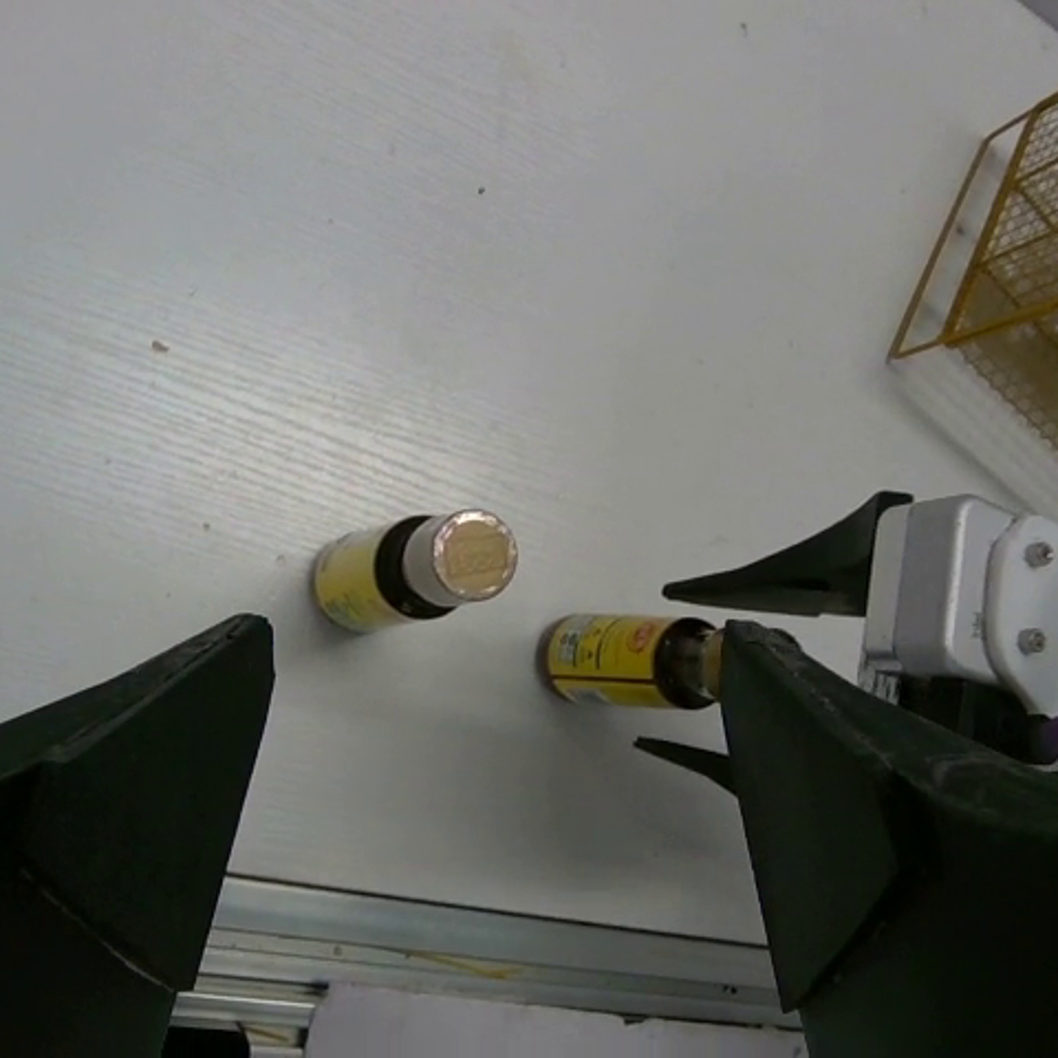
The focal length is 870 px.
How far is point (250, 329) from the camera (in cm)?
38.8
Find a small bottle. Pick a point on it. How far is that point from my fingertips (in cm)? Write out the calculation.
Where the fingertips would meet: pixel (492, 634), depth ≈ 14.9 cm
Small bottle: pixel (404, 571), depth ≈ 27.7 cm
Forward = object depth - fingertip depth = 27.7 - 14.9 = 12.8 cm
Right of the fingertips ≈ -3.3 cm
Down from the fingertips ≈ -0.6 cm
Distance = √(forward² + right² + down²) = √(12.8² + (-3.3)² + (-0.6)²) = 13.2 cm
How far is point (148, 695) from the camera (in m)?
0.104
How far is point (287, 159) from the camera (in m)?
0.403
